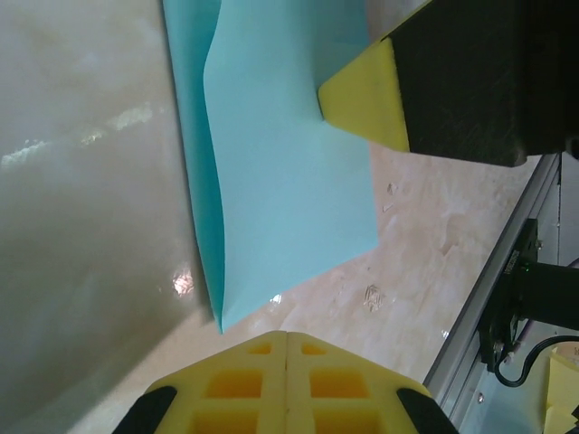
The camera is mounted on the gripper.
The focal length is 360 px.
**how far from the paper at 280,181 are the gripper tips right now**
59 millimeters, roughly.

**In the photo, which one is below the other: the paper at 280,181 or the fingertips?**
In the photo, the fingertips are below the paper at 280,181.

